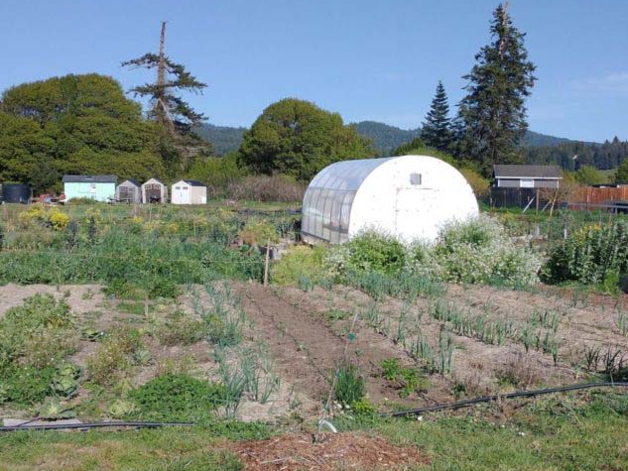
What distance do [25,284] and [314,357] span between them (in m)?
8.45

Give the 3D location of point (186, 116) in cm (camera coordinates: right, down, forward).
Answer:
(-1152, -1074, 7002)

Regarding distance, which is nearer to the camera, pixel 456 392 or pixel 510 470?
pixel 510 470

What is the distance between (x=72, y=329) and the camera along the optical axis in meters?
10.5

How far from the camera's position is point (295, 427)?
6.30m

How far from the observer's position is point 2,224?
2410cm

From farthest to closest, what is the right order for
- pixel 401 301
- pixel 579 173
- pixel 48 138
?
pixel 579 173, pixel 48 138, pixel 401 301

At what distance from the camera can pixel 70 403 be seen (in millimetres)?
7325

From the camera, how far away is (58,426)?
249 inches

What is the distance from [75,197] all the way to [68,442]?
4920cm

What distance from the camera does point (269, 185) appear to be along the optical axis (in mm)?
53812

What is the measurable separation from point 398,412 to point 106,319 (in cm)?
627

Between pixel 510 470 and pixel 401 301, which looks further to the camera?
pixel 401 301

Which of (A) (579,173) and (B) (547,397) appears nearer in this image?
(B) (547,397)

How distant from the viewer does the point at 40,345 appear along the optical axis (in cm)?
847

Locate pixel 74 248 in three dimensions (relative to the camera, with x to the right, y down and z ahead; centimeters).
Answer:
(-591, 32, 1933)

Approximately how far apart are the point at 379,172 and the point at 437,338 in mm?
10089

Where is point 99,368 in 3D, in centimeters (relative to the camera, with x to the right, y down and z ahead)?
(-219, 136, 798)

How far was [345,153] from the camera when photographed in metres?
61.2

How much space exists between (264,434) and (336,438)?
652 mm

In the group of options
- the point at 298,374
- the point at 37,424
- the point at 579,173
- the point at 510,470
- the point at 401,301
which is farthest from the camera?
the point at 579,173

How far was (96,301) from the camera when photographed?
1348 centimetres

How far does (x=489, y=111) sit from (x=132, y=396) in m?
56.9
